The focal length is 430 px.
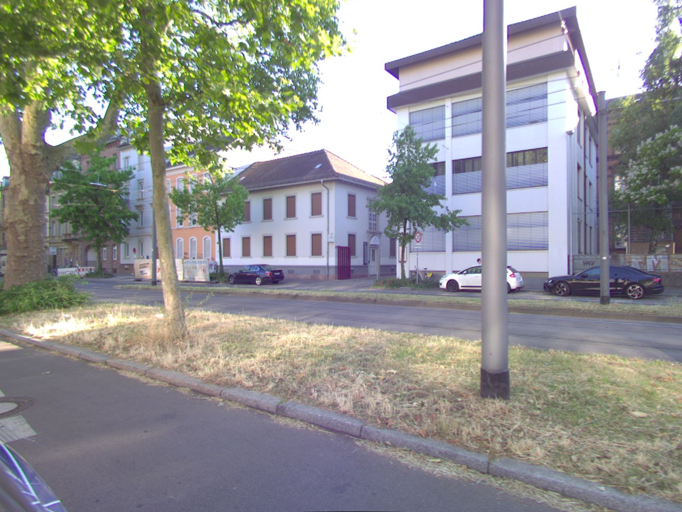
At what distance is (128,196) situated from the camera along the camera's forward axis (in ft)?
150

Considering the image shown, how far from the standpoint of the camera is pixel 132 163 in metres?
51.8

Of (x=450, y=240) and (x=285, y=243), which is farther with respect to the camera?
(x=285, y=243)

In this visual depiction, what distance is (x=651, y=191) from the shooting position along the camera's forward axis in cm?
2033

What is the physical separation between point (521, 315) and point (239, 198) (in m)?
25.3

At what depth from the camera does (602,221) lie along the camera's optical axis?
40.9 ft

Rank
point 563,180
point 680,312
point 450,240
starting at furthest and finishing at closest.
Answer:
point 450,240
point 563,180
point 680,312

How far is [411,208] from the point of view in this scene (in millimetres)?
22560

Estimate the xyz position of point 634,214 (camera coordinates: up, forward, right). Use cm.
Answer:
(224, 2302, 1625)

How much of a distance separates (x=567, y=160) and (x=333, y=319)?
19.7 metres

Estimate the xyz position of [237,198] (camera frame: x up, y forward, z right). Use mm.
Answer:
(4574, 34966, -8447)

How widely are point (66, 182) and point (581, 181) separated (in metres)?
47.9

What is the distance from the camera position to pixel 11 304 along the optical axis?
1133 centimetres

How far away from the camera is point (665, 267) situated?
70.5 ft

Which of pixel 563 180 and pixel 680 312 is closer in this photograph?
pixel 680 312

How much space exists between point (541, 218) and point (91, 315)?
76.1 feet

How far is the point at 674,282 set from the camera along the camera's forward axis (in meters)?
21.2

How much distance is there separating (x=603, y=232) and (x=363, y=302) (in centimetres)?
810

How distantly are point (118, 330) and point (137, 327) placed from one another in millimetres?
312

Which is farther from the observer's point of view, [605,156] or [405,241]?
[405,241]

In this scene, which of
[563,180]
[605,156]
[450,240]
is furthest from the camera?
[450,240]

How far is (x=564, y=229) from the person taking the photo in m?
24.0

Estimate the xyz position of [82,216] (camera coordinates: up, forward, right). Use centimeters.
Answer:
(388, 4440, -2640)
